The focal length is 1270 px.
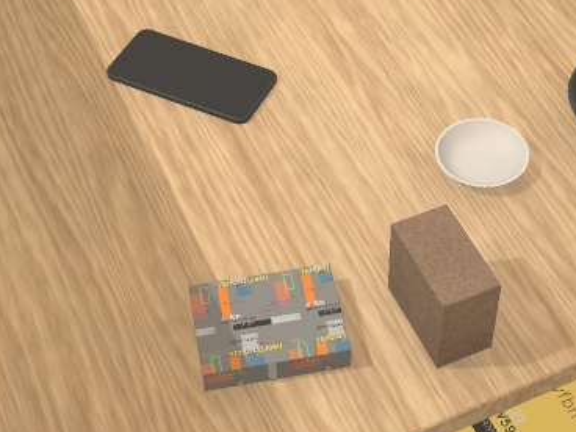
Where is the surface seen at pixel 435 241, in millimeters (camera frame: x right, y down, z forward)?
(120, 21, 1025)

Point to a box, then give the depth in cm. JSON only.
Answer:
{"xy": [443, 285], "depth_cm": 99.6}

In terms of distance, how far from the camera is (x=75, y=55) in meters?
1.309

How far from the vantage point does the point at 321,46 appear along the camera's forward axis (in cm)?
130.8

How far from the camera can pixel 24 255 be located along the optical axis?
3.748ft

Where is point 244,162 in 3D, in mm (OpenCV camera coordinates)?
(-41, -51, 1207)

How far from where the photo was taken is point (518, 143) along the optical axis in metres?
1.193

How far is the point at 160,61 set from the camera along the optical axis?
50.69 inches

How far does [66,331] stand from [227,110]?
28.3cm

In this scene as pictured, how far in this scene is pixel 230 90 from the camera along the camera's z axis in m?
1.259

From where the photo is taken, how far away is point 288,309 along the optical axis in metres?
1.063

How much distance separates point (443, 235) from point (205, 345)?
21.4 cm

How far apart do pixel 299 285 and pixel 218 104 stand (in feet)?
0.823

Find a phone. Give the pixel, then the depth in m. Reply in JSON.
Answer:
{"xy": [193, 75], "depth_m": 1.273}

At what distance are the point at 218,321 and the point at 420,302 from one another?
0.552 ft

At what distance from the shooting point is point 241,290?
107.7cm

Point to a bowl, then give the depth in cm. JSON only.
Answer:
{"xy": [482, 152], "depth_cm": 120.0}
